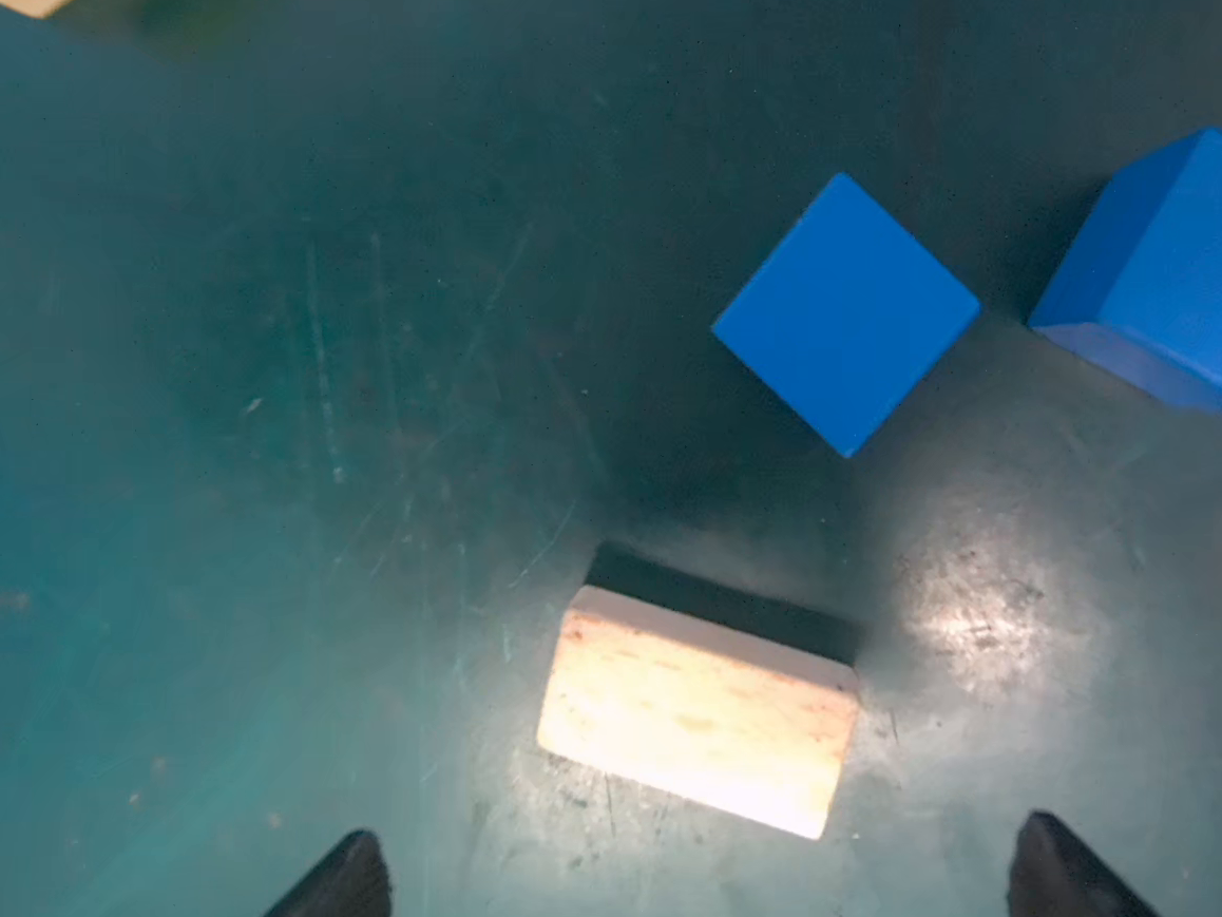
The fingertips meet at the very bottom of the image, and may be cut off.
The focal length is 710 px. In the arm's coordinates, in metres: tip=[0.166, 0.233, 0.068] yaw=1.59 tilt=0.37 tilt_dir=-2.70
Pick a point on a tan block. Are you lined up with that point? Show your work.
Tan block: pixel (698, 710)
Where the gripper would land: (708, 702)
Gap right in the picture ≈ -0.002 m
Gap up in the picture ≈ -0.002 m
Picture right, in the arm's axes = (cos(yaw), sin(yaw)) = (cos(1.59), sin(1.59)) = (-0.019, 1.000)
Picture up, in the arm's axes = (-sin(yaw), cos(yaw)) = (-1.000, -0.019)
Move = gap right × picture right + gap up × picture up = -0.002 × (-0.019, 1.000) + (-0.002) × (-1.000, -0.019) = (0.002, -0.002) m
Goal = tip + move = (0.166, 0.233) + (0.002, -0.002) = (0.168, 0.231) m
Distance to move = √(0.002² + (-0.002)²) = 0.003 m
Lined up (within 0.02 m)? 0.003 < 0.02, so yes
